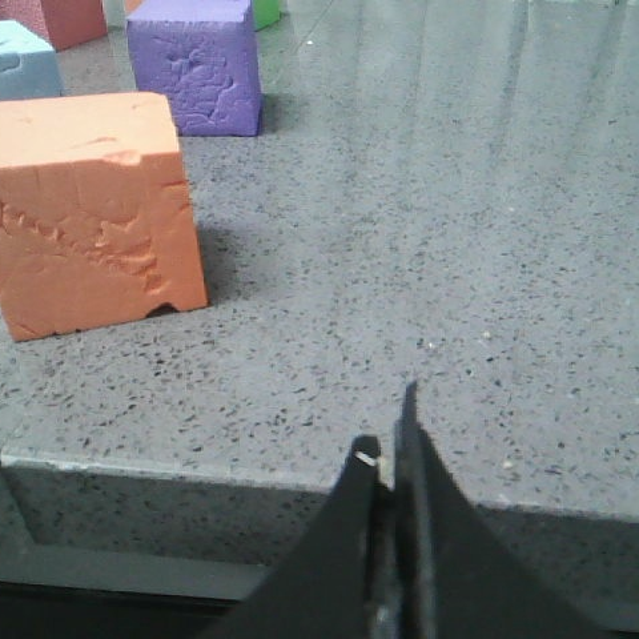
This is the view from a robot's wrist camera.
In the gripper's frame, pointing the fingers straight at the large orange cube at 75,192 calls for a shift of 9.4 cm left and 3.3 cm up.
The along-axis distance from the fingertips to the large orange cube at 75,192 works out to 9.6 cm.
